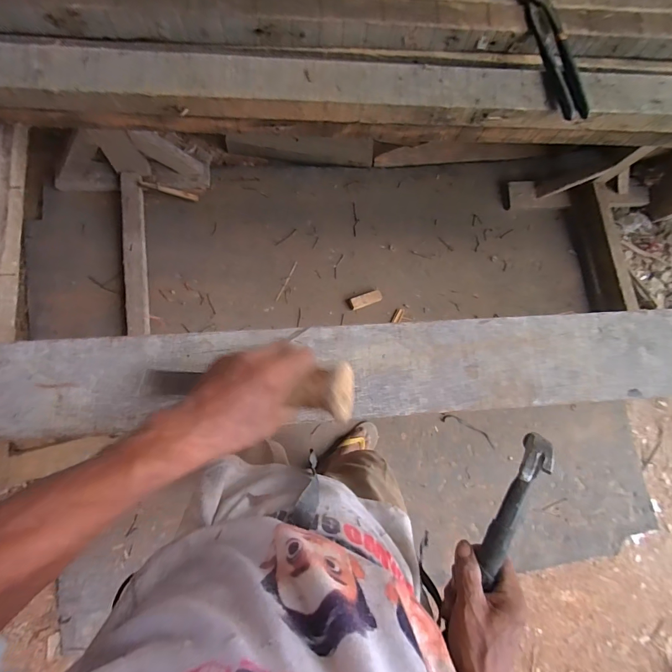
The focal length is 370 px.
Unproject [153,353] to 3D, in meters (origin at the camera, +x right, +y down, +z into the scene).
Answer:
(-0.216, 0.021, 0.437)

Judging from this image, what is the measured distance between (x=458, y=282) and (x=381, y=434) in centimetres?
60.9

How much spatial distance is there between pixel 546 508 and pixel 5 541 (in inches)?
58.17

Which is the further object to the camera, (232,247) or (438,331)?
(232,247)

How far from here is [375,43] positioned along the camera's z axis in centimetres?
51.4

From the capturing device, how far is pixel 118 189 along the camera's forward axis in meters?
1.17

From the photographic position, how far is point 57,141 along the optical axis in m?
1.14

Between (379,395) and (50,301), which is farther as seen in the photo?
(50,301)

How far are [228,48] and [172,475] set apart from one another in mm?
552

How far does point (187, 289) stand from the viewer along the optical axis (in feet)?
4.01

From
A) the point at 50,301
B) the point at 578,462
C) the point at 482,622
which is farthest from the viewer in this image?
the point at 578,462

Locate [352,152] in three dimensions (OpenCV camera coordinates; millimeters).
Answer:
(59, -660, 1330)

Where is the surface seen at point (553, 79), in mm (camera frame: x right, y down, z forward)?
(291, -344, 495)

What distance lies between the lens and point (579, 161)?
1.29 metres

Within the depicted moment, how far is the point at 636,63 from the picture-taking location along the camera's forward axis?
549 mm

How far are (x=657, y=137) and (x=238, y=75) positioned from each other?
62.8 cm

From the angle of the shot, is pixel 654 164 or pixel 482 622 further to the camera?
pixel 654 164

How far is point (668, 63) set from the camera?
560 mm

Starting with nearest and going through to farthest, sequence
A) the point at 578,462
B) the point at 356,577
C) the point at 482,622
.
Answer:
the point at 356,577 < the point at 482,622 < the point at 578,462

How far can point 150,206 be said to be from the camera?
3.908ft

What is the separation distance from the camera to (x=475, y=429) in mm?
1297

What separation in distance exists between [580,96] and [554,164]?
3.382 feet

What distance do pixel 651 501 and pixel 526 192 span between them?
119.8 cm
